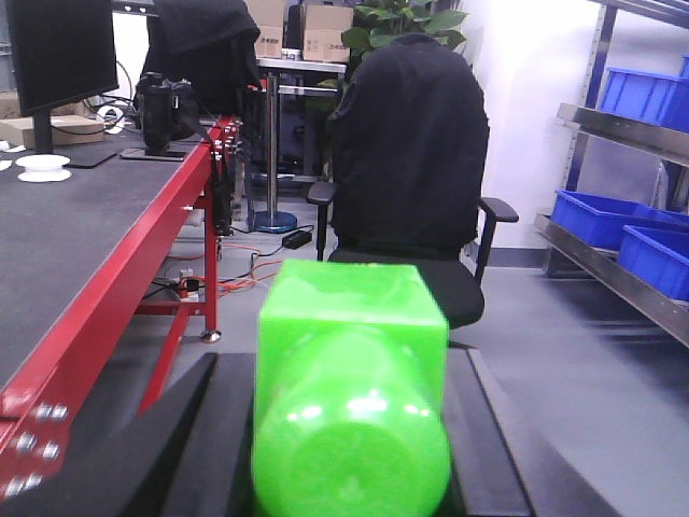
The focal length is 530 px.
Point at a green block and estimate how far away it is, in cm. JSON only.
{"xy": [349, 399], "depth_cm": 7.6}
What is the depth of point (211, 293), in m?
2.05
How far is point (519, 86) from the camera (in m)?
2.74
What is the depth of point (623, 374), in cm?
213.3
